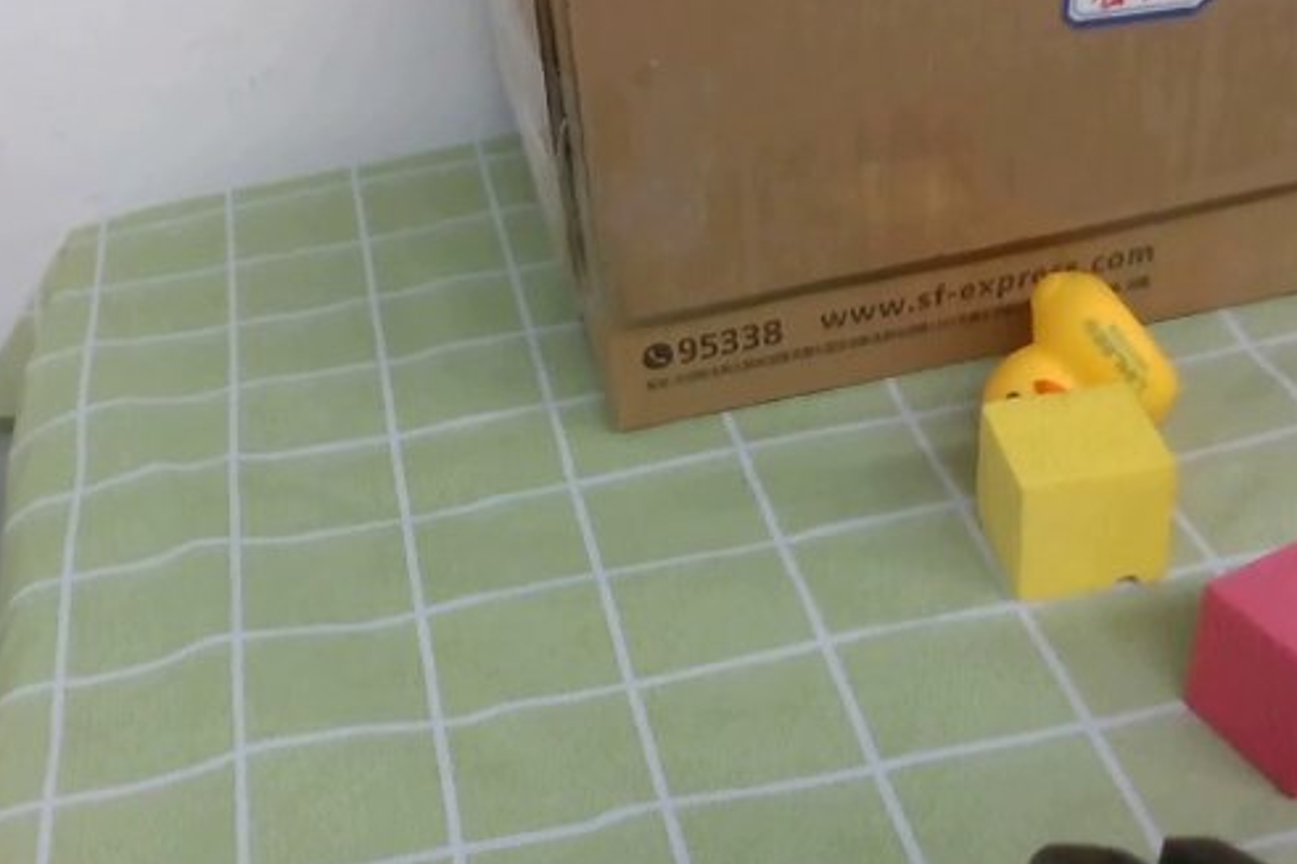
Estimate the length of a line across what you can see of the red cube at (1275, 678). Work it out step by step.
True size ≈ 5.1 cm
Edge pixels: (1275, 553), (1275, 786)
Apparent size = 786 - 553 = 233 px
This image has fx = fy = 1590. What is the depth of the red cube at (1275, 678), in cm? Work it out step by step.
Depth = focal length * true size / apparent size = 1590 * 5.1 / 233 = 34.8 cm
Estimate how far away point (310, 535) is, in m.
0.463
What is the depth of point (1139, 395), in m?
0.424
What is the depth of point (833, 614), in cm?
41.3
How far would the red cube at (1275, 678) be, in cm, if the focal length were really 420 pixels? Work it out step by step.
Depth = focal length * true size / apparent size = 420 * 5.1 / 233 = 9.2 cm
